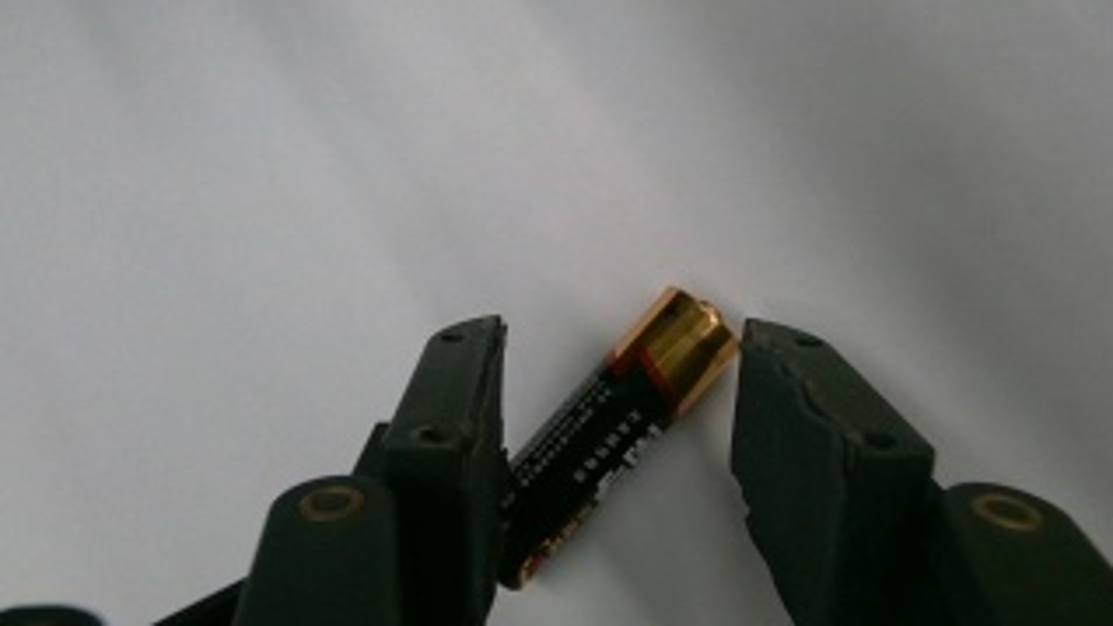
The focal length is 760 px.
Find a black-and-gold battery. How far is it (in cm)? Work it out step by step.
Position in the image: (617, 428)
Opposite edges: (565, 405), (629, 464)
Size in the image = √((629 - 565)² + (464 - 405)²) = 87 px
True size ≈ 1.2 cm
Distance from the camera = focal length · true size / size in the image = 760 · 1.2 / 87 = 10.5 cm
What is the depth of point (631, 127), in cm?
13.0
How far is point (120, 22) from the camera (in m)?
0.16
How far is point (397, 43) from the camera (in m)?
0.14
